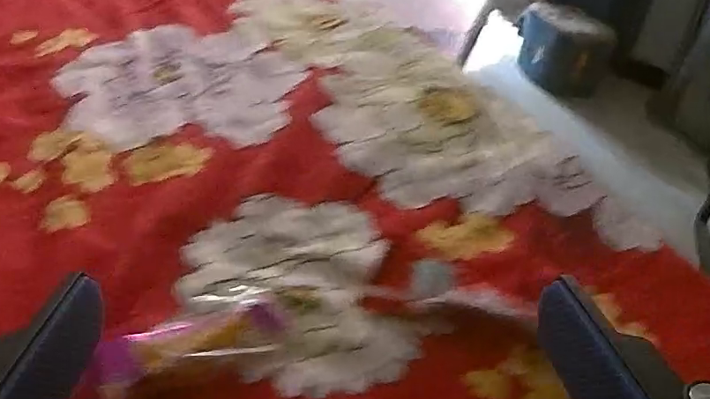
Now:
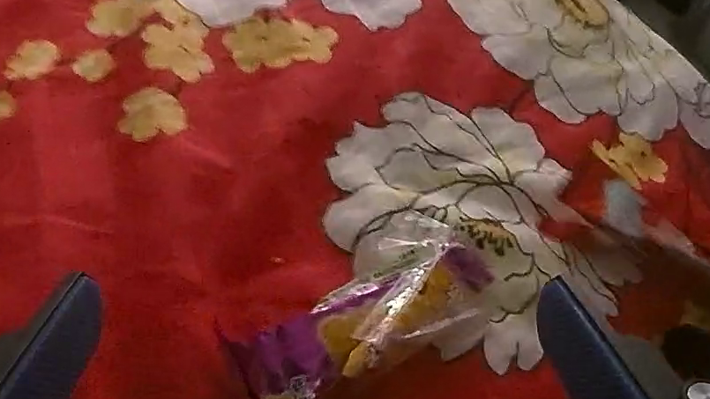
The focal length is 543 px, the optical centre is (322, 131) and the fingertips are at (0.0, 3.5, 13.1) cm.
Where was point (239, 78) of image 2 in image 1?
[130, 189]
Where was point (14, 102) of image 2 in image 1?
out of view
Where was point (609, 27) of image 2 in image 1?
[476, 121]
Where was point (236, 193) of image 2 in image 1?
[116, 267]
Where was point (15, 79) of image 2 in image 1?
out of view
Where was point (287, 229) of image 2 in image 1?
[147, 292]
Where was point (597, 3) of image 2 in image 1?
[466, 102]
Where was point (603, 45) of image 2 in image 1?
[464, 138]
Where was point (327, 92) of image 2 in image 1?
[194, 196]
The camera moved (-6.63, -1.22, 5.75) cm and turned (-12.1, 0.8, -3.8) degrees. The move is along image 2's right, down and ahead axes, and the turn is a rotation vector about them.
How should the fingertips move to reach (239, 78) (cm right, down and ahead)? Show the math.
In image 1: (130, 189)
Lens distortion: too large to triangulate
Depth by eye ≈ 18.9 cm
Right of the camera = (x − centre x) × depth ÷ focal length = (239 − 322) × 18.9 ÷ 543 = -2.9 cm
Down from the camera = (y − centre y) × depth ÷ focal length = (78 − 131) × 18.9 ÷ 543 = -1.8 cm
Offset = (right, down, depth) − fingertips = (-2.9, -1.8, 18.9) − (0.0, 3.5, 13.1) = (-2.9, -5.3, 5.8) cm
Between the fingers? no
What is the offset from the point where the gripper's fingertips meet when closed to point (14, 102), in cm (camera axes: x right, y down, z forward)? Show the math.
In image 1: out of view, so can't triangulate
Depth by eye ≈ 15.7 cm
Right of the camera ≈ -10.1 cm
Down from the camera ≈ -0.9 cm
Offset = (right, down, depth) − fingertips = (-10.1, -0.9, 15.7) − (0.0, 3.5, 13.1) = (-10.1, -4.4, 2.6) cm
Between the fingers? no
